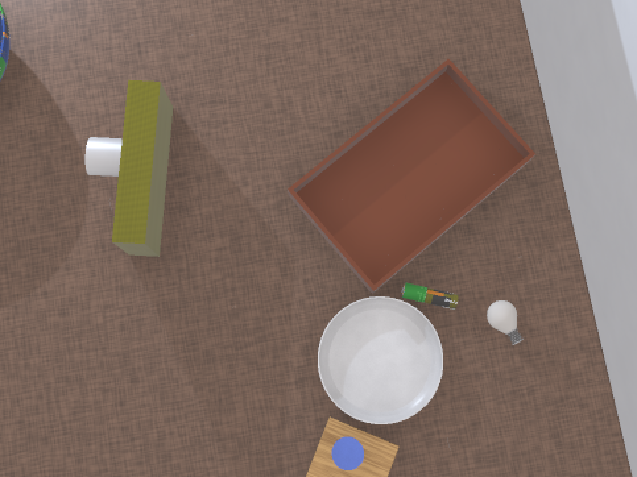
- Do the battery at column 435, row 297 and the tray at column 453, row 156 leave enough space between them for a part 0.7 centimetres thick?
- yes
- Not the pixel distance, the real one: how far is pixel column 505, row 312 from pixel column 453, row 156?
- 15.7 centimetres
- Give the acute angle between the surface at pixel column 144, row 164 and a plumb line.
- 90°
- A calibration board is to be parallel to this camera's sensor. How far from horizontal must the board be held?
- 9°
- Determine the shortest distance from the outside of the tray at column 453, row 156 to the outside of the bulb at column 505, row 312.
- 7.7 centimetres
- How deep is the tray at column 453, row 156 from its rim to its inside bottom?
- 2.1 centimetres
